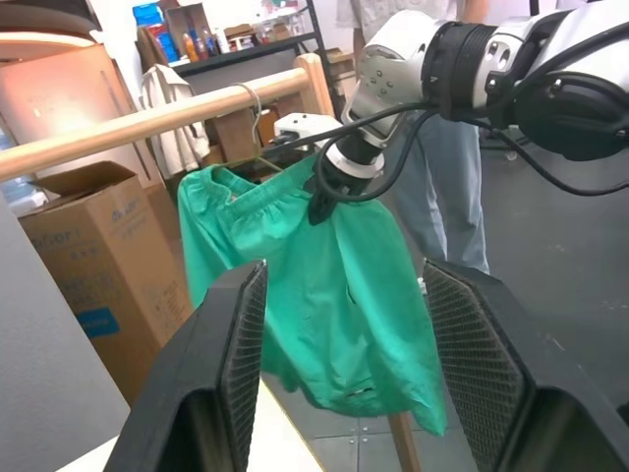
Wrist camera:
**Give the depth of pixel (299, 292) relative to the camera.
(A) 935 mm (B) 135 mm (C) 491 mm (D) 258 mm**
(C) 491 mm

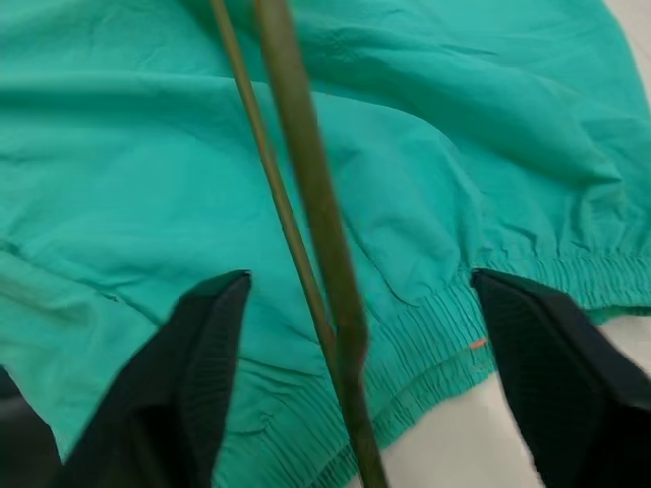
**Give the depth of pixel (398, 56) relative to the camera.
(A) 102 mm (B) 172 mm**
(B) 172 mm

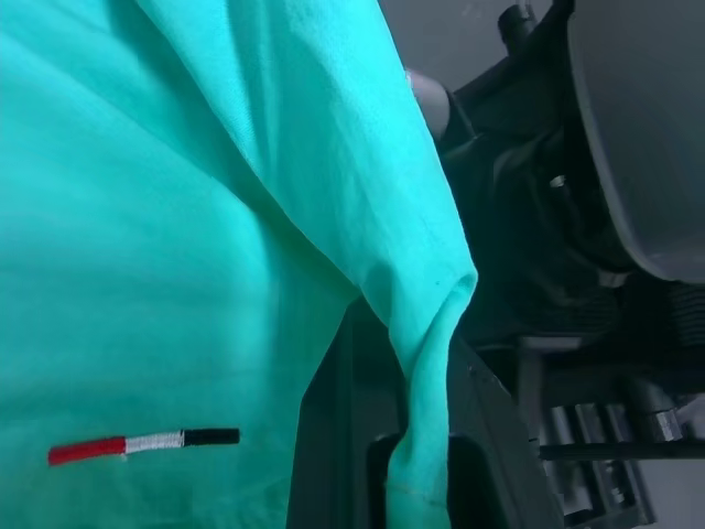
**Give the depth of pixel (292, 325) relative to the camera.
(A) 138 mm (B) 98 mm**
(B) 98 mm

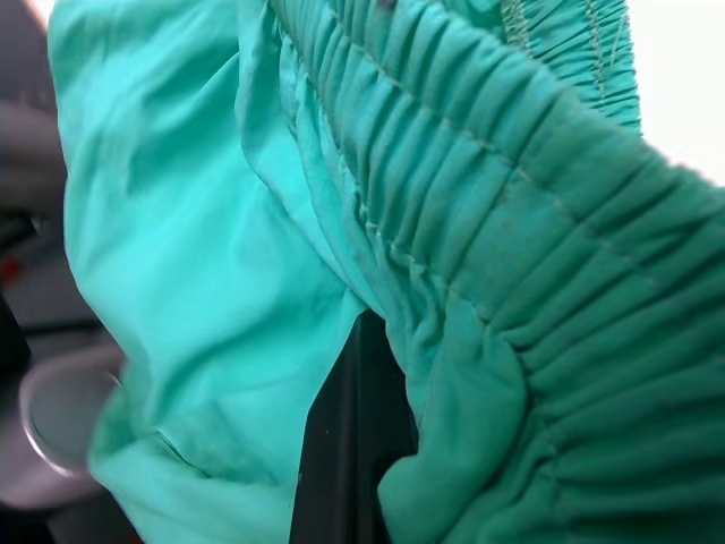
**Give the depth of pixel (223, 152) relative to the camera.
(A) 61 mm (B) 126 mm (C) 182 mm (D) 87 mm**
(B) 126 mm

